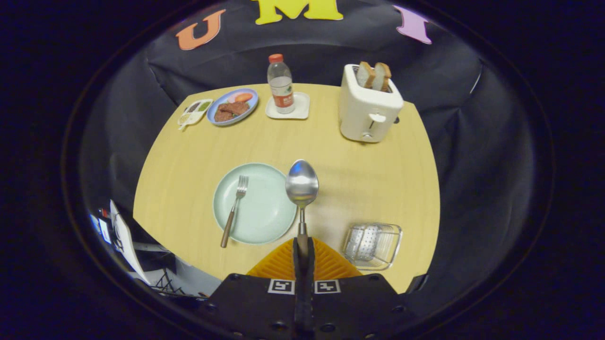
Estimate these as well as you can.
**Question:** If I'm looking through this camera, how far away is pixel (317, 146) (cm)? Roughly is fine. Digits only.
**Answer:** 40

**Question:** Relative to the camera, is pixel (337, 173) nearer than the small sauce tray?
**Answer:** Yes

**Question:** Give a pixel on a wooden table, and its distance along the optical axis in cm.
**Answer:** (368, 179), 36 cm

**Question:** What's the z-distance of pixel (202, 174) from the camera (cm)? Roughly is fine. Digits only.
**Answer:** 37

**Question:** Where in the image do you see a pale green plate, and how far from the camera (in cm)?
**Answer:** (264, 222), 32 cm

